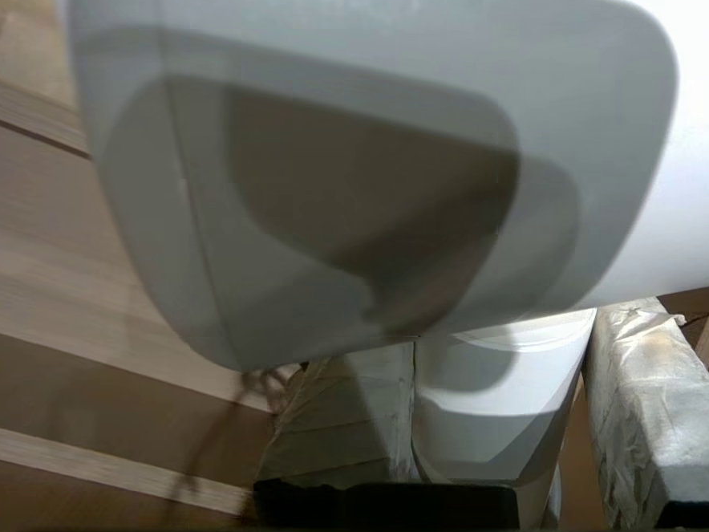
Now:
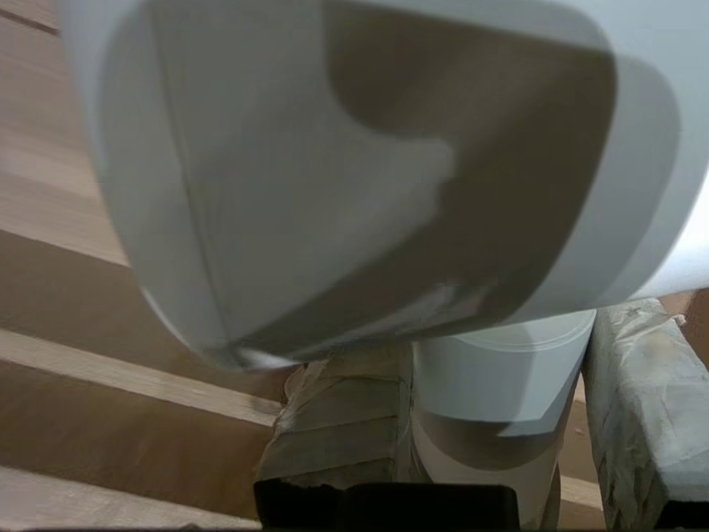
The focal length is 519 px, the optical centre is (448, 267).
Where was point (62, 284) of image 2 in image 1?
out of view
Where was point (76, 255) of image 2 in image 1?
[3, 331]
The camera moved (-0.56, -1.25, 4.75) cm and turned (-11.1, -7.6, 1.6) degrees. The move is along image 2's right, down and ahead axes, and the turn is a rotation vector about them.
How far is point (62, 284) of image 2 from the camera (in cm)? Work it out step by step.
Match in image 1: out of view, so can't triangulate
Depth by eye ≈ 33.8 cm
